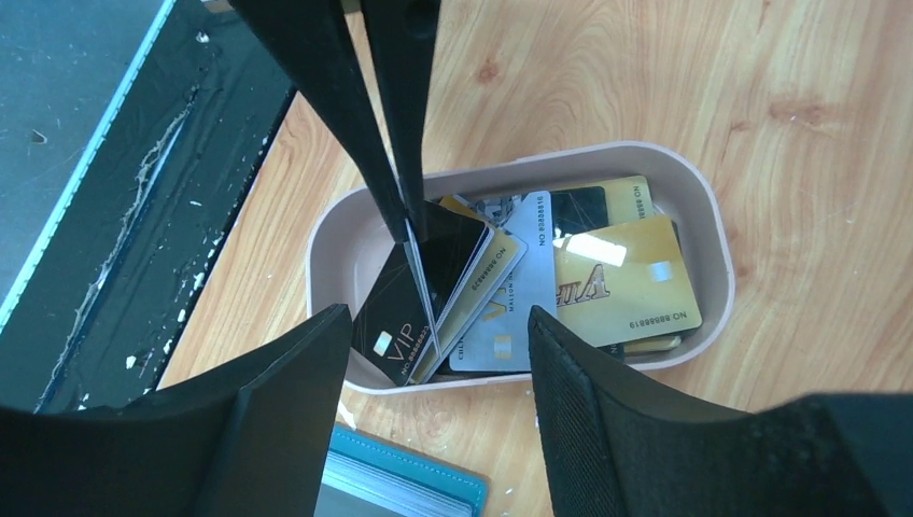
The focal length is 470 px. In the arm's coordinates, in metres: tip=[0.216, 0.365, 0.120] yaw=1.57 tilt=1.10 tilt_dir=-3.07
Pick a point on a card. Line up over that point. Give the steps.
Card: pixel (626, 301)
Spot straight below the gripper: (462, 333)
Error right in the picture: about 0.077 m
Error up in the picture: about 0.014 m
Picture right, in the arm's axes = (cos(yaw), sin(yaw)) = (cos(1.57), sin(1.57)) = (0.001, 1.000)
Picture up, in the arm's axes = (-sin(yaw), cos(yaw)) = (-1.000, 0.001)
Move = error right * picture right + error up * picture up = 0.077 * (0.001, 1.000) + 0.014 * (-1.000, 0.001) = (-0.014, 0.077) m
Goal = tip + move = (0.216, 0.365) + (-0.014, 0.077) = (0.202, 0.442) m
Distance to move = sqrt((-0.014)^2 + 0.077^2) = 0.078 m
Lined up already (within 0.02 m)? 0.078 >= 0.02, so no
